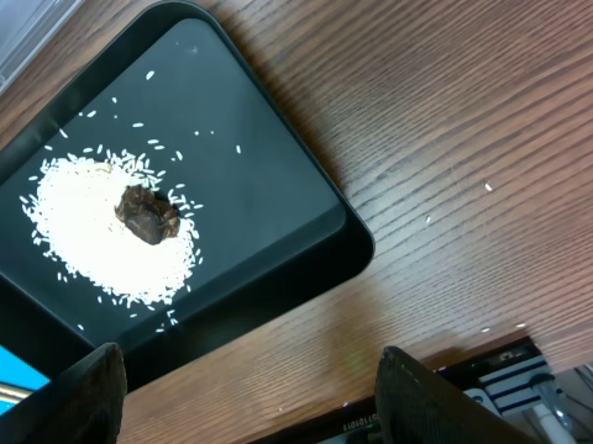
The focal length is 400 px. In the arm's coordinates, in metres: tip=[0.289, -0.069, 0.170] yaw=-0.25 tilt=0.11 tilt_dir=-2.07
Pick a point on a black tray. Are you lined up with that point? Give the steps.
Black tray: pixel (281, 265)
Where the gripper would land: (258, 130)
Error right in the picture ≈ 0.018 m
Error up in the picture ≈ -0.101 m
Picture right, in the arm's axes = (cos(yaw), sin(yaw)) = (cos(-0.25), sin(-0.25)) = (0.969, -0.247)
Picture up, in the arm's axes = (-sin(yaw), cos(yaw)) = (0.247, 0.969)
Move = error right × picture right + error up × picture up = 0.018 × (0.969, -0.247) + (-0.101) × (0.247, 0.969) = (-0.008, -0.102) m
New position = tip + move = (0.289, -0.069) + (-0.008, -0.102) = (0.281, -0.171) m
Length of the move = √((-0.008)² + (-0.102)²) = 0.102 m
Lined up (within 0.02 m)? 0.102 ≥ 0.02, so no
